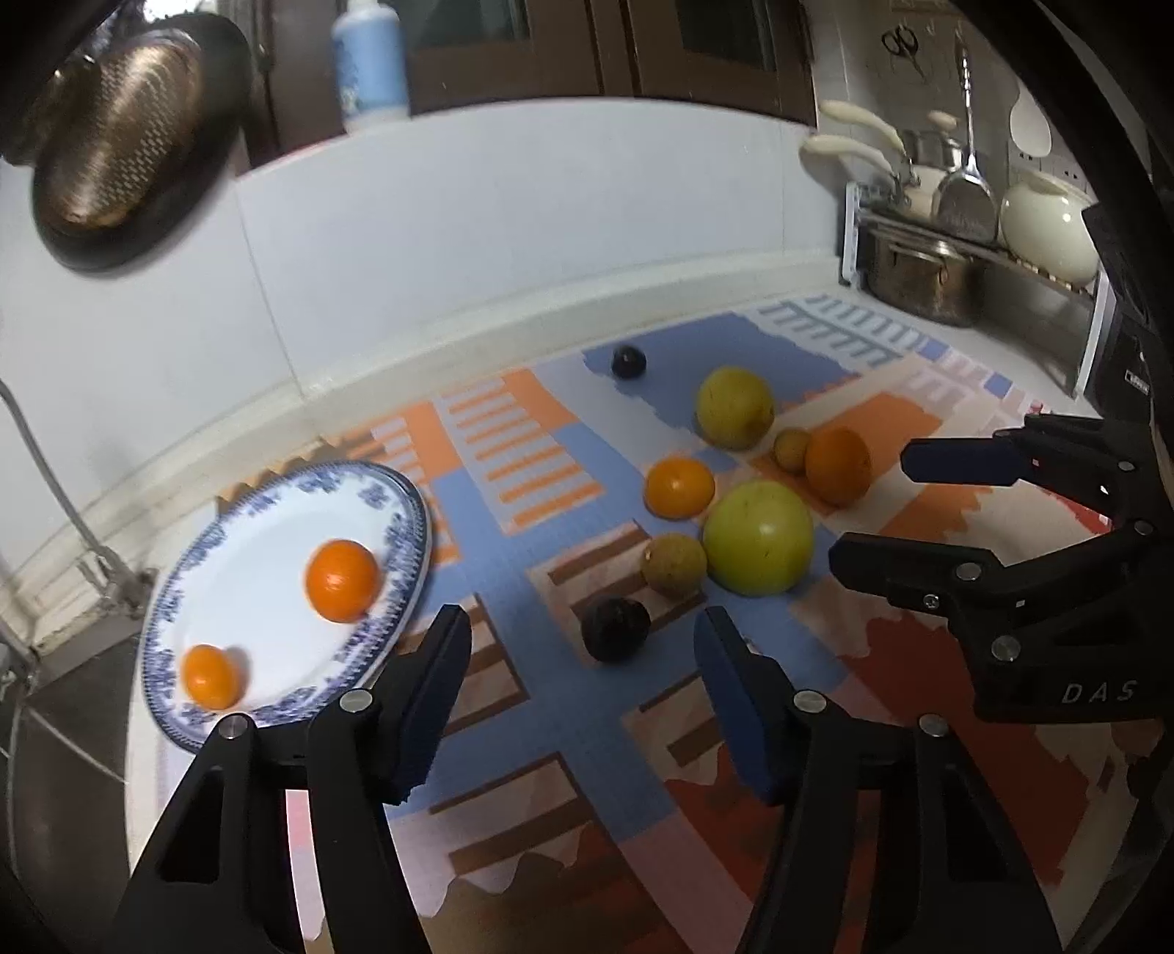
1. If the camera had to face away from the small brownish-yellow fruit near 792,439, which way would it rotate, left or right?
Left.
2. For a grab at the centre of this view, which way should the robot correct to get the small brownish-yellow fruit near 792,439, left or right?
Right.
